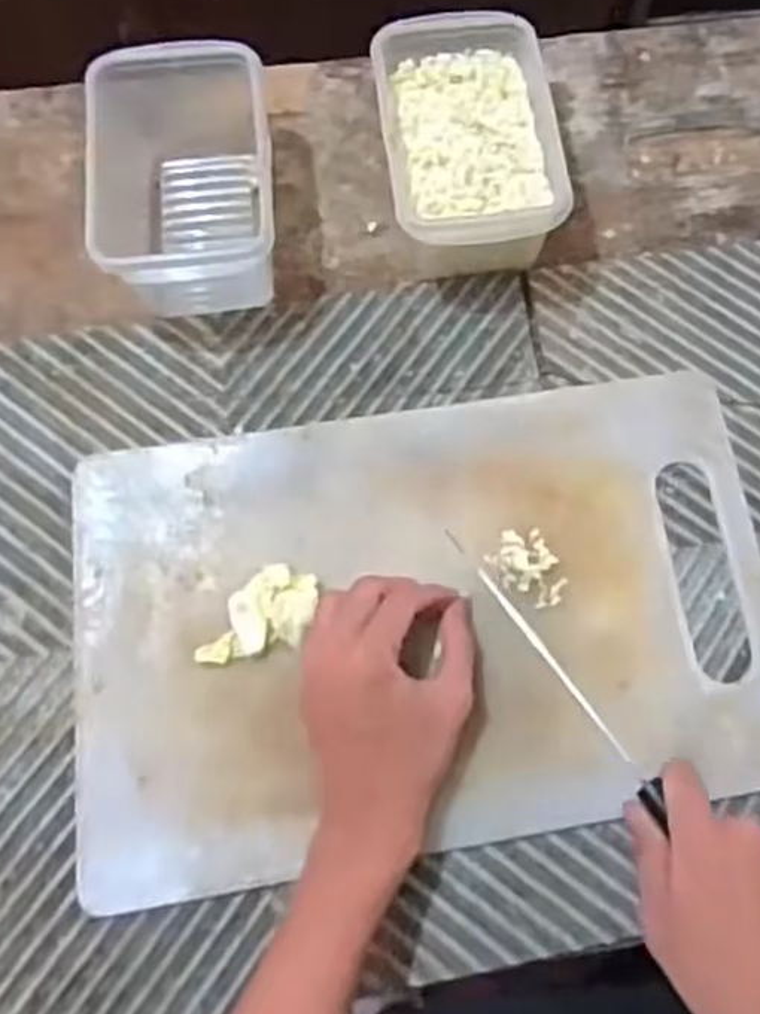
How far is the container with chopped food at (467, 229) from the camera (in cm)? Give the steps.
Edge pixels: (472, 12), (472, 271)
True span ≈ 16.8 cm
Span in the image = 271 - 12 = 259 px
Focal length ≈ 1010 px
Depth = focal length · true span / span in the image = 1010 · 16.8 / 259 = 65.5 cm
